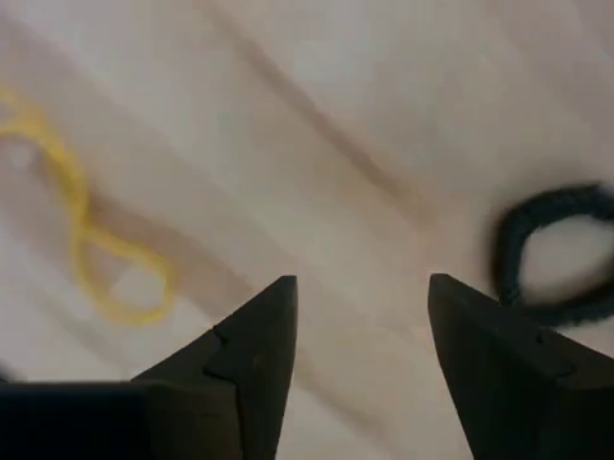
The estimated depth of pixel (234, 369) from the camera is 0.061 metres.
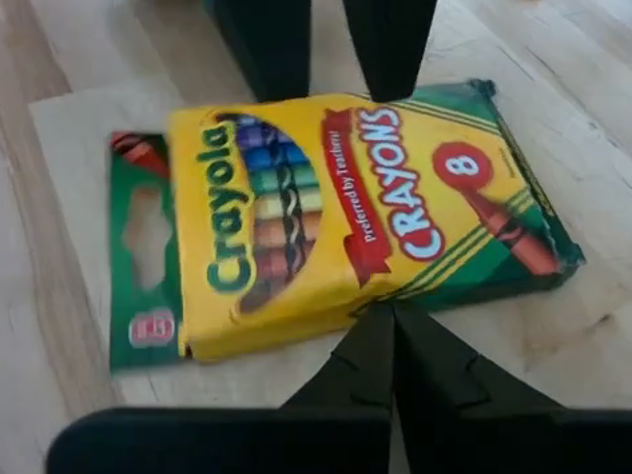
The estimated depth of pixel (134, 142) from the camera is 0.128 metres.
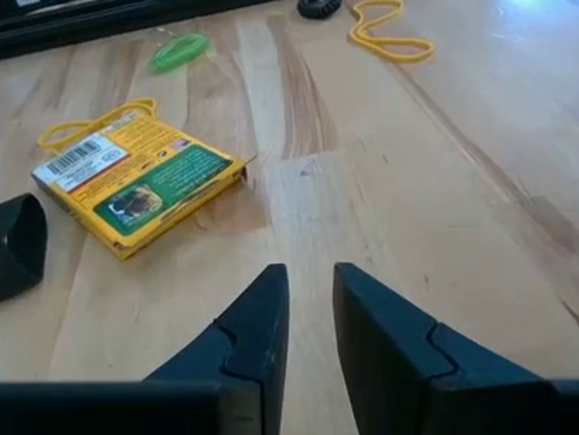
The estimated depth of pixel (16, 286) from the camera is 0.186 metres.
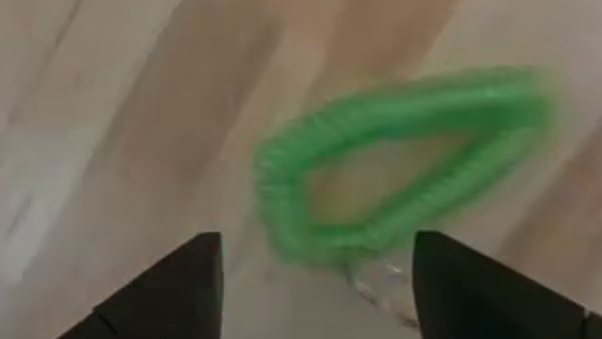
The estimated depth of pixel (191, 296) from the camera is 0.079 metres.
